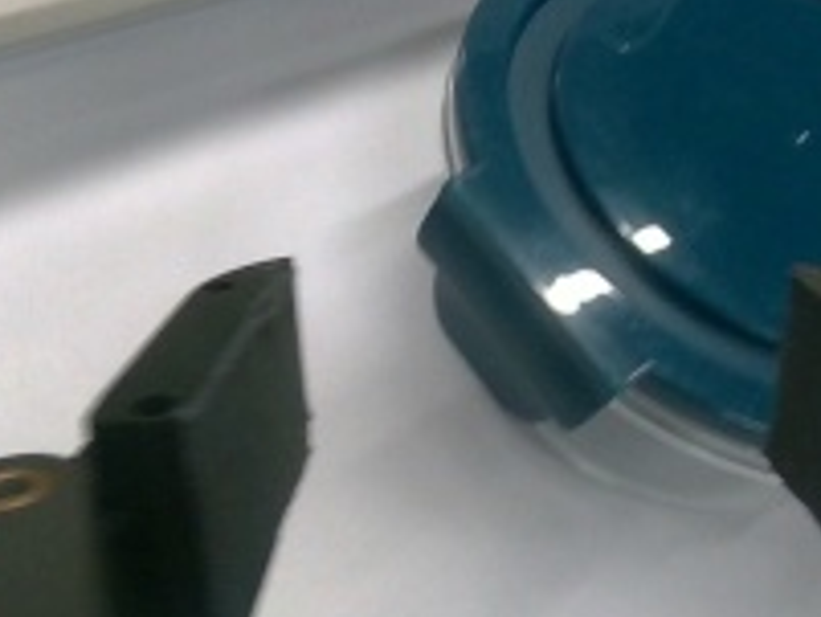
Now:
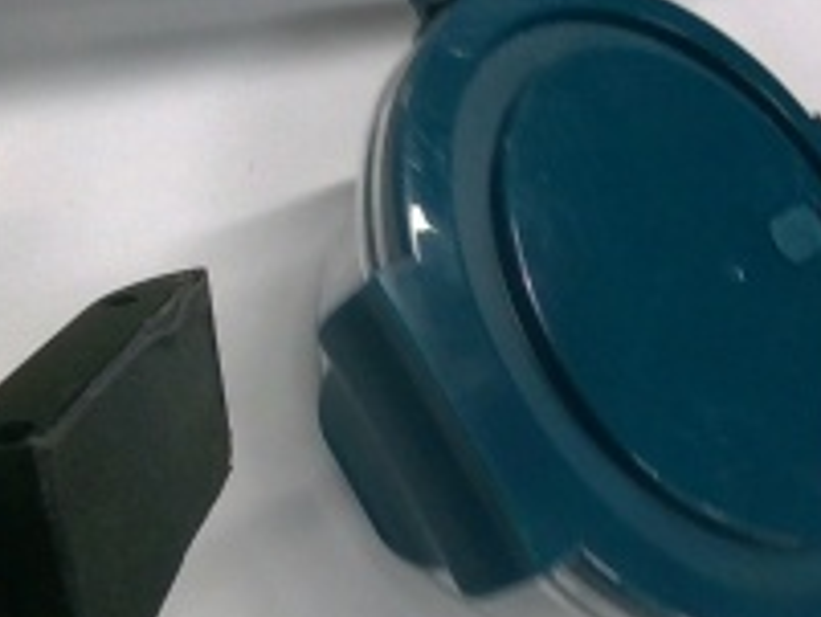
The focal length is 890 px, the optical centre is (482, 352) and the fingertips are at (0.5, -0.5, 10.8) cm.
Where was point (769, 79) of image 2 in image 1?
out of view
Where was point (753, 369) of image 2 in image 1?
out of view
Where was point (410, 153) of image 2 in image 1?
[470, 91]
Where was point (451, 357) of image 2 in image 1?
[515, 230]
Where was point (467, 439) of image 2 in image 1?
[536, 294]
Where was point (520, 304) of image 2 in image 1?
[577, 186]
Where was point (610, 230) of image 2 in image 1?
[663, 121]
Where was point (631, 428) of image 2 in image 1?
[696, 275]
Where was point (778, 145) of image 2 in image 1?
out of view
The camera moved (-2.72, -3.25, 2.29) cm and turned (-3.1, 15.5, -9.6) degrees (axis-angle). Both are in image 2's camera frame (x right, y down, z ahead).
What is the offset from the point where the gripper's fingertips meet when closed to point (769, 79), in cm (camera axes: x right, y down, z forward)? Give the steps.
In image 1: out of view, so can't triangulate
Depth by eye ≈ 21.6 cm
Right of the camera = (x - centre x) * depth / focal length = (769 - 482) * 21.6 / 890 = 7.0 cm
Down from the camera = (y - centre y) * depth / focal length = (79 - 352) * 21.6 / 890 = -6.6 cm
From the fingertips = (right, down, depth) - fingertips = (7.0, -6.6, 21.6) - (0.5, -0.5, 10.8) = (6.5, -6.1, 10.8) cm
Would the fingertips close on that exact spot? no
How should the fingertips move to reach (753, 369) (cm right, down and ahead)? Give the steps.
In image 1: out of view, so can't triangulate
Depth by eye ≈ 16.7 cm
Right of the camera = (x - centre x) * depth / focal length = (753 - 482) * 16.7 / 890 = 5.1 cm
Down from the camera = (y - centre y) * depth / focal length = (369 - 352) * 16.7 / 890 = 0.3 cm
From the fingertips = (right, down, depth) - fingertips = (5.1, 0.3, 16.7) - (0.5, -0.5, 10.8) = (4.6, 0.8, 5.9) cm
Would the fingertips close on that exact spot? no
